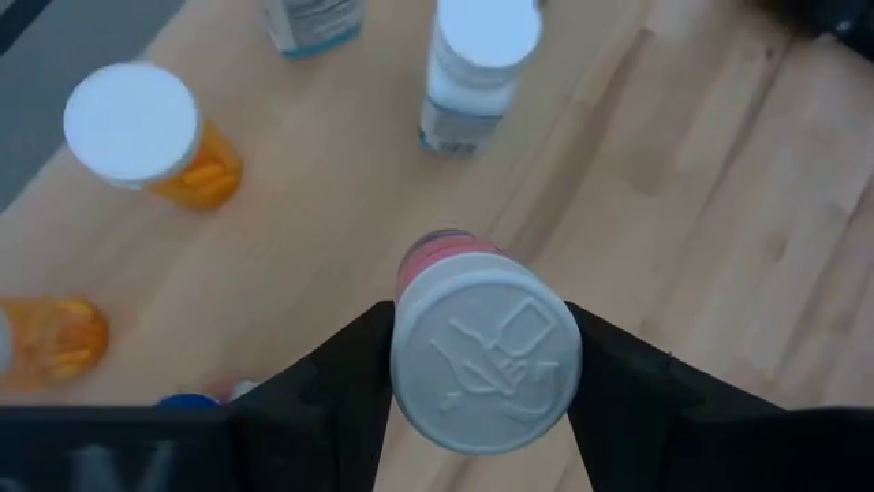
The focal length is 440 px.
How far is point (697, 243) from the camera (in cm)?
41.1
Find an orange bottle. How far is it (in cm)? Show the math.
Position in the image: (52, 328)
Edges: (53, 299), (53, 384)
Apparent size = 384 - 299 = 85 px
Physical size ≈ 3.7 cm
Depth = focal length × physical size / apparent size = 440 × 3.7 / 85 = 19.2 cm
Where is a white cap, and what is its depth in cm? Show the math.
Position in the image: (131, 115)
Edges: (132, 63), (132, 185)
Apparent size = 185 - 63 = 122 px
Physical size ≈ 4.4 cm
Depth = focal length × physical size / apparent size = 440 × 4.4 / 122 = 15.9 cm
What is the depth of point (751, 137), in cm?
43.2
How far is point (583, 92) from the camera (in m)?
0.416
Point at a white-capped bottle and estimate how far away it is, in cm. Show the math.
Position in the image: (486, 29)
Edges: (428, 68), (516, 81)
Apparent size = √((516 - 428)² + (81 - 68)²) = 89 px
Physical size ≈ 3.5 cm
Depth = focal length × physical size / apparent size = 440 × 3.5 / 89 = 17.3 cm
